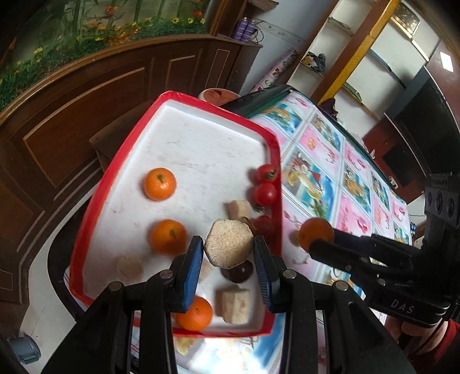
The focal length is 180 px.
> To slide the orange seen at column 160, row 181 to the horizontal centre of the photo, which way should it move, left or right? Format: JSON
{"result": "right"}
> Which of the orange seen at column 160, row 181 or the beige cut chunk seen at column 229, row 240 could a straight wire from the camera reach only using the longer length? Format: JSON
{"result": "the orange"}
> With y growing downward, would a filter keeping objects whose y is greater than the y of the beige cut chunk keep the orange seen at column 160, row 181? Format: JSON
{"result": "no"}
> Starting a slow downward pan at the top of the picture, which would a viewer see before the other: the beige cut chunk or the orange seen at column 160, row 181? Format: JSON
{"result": "the orange"}
